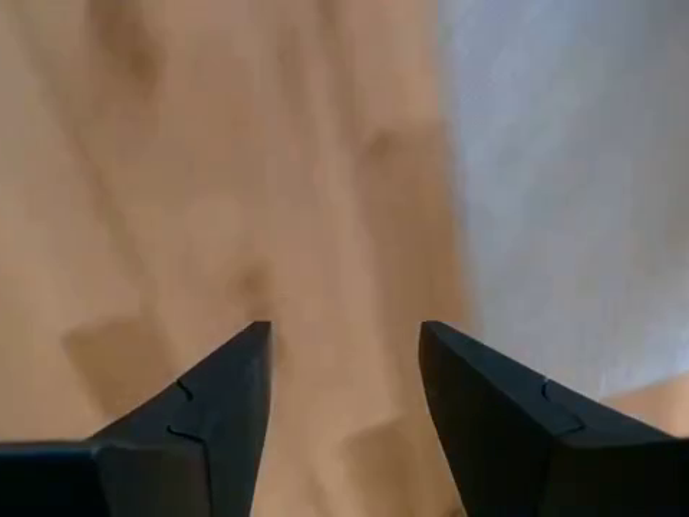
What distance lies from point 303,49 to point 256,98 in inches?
0.90

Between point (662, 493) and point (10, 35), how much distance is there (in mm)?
182

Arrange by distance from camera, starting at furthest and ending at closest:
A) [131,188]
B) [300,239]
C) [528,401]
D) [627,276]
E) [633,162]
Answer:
[627,276]
[633,162]
[300,239]
[131,188]
[528,401]

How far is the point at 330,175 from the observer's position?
178 mm

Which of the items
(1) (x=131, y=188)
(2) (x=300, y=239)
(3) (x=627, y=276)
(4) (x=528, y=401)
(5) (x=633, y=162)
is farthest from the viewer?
(3) (x=627, y=276)

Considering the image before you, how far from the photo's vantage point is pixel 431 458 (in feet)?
0.83

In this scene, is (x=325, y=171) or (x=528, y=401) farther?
(x=325, y=171)

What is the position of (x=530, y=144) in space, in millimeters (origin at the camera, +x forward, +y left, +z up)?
(195, -74, 46)

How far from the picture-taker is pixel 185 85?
0.15m

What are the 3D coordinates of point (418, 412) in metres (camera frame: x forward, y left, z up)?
(0.237, -0.036, -0.077)

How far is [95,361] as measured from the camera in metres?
0.18

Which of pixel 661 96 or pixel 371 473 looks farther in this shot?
pixel 371 473

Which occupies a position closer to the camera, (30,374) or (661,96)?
(30,374)

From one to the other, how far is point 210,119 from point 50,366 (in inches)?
4.60

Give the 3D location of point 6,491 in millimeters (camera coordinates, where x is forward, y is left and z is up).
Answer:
(34, 26, -18)

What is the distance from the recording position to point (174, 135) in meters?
0.16

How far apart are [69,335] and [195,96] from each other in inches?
4.09

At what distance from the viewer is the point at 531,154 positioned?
0.20 m

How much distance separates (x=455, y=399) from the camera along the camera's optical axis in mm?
89

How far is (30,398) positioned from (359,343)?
13.9 centimetres

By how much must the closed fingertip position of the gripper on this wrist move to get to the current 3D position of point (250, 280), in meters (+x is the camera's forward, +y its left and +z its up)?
(0.076, 0.039, 0.010)

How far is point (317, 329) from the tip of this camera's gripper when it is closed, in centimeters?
9.5

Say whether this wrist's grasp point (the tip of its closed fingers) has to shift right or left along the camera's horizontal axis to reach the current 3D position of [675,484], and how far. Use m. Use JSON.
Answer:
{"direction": "right", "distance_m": 0.028}

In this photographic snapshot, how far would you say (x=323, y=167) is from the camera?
0.577ft

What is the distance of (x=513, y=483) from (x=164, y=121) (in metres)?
0.14

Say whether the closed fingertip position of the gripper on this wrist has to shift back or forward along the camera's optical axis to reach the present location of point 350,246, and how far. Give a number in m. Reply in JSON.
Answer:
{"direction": "forward", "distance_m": 0.082}

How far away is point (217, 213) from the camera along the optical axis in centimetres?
17.2
